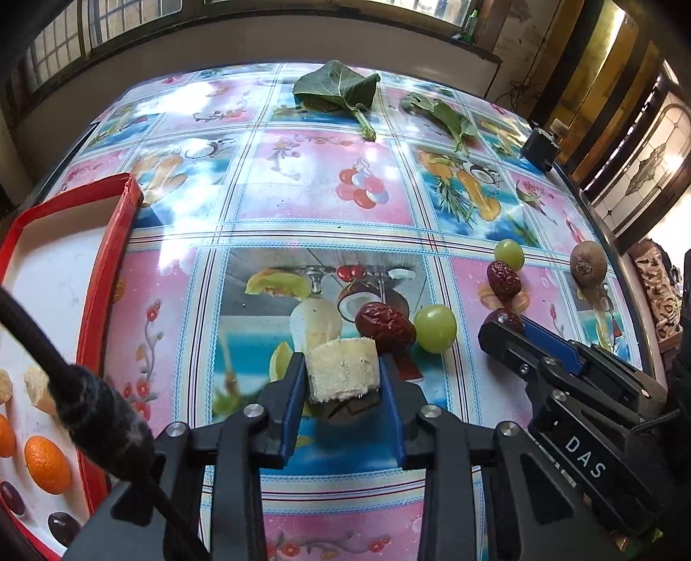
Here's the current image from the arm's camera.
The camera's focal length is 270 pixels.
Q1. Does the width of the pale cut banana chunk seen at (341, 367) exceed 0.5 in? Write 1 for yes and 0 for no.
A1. 1

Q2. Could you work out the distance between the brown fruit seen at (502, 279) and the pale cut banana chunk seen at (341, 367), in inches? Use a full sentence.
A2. The vector from the brown fruit seen at (502, 279) to the pale cut banana chunk seen at (341, 367) has a length of 5.0 in.

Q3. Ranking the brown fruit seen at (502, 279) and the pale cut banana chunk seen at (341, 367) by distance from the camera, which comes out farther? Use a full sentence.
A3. Between the brown fruit seen at (502, 279) and the pale cut banana chunk seen at (341, 367), the more distant from the lens is the brown fruit.

